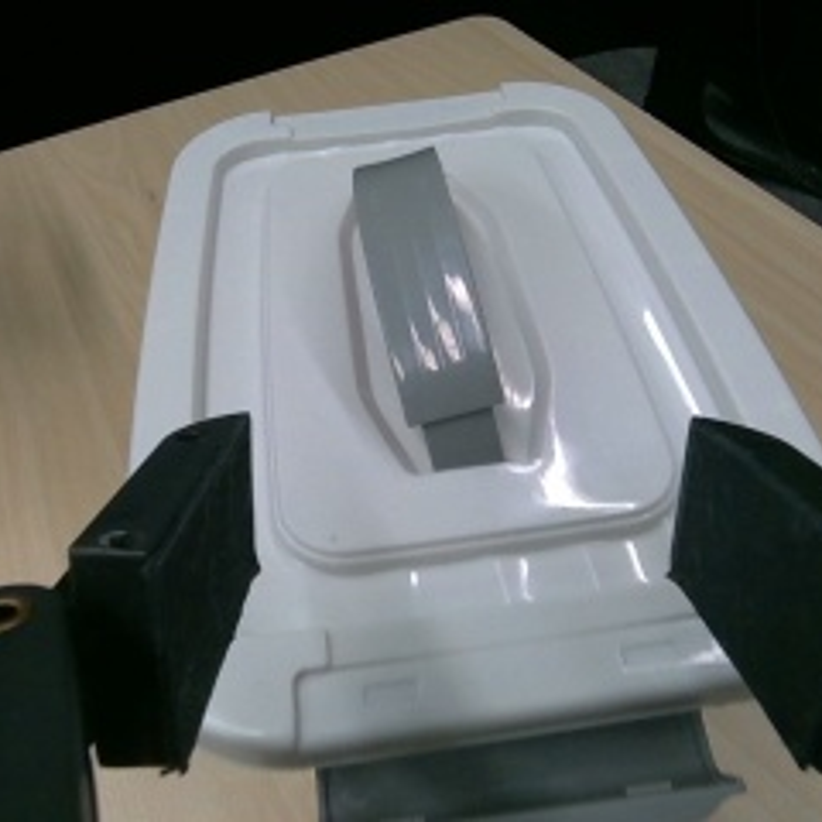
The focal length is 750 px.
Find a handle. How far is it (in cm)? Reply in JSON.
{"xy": [433, 309], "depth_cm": 18.3}
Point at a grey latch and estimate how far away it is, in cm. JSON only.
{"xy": [532, 789], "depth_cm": 15.8}
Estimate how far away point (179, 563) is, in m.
0.072
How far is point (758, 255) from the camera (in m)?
0.427
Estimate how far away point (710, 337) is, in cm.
19.9
